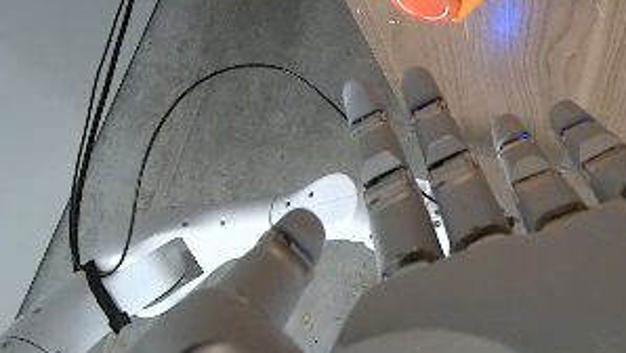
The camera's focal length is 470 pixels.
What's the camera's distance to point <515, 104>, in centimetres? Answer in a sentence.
Along the camera's viewing axis, point <515, 104> is 47.4 centimetres out.
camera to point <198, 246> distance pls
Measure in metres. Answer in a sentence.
Along the camera's viewing axis, point <198, 246> is 0.529 metres out.
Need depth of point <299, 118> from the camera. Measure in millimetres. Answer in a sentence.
The depth of point <299, 118> is 1066 millimetres.
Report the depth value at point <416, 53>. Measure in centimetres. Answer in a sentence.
Point <416, 53> appears at a camera distance of 44.9 centimetres.
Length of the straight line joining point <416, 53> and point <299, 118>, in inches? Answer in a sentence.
The real-world distance between point <416, 53> and point <299, 118> is approximately 24.8 inches.
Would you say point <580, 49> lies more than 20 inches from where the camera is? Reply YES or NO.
NO
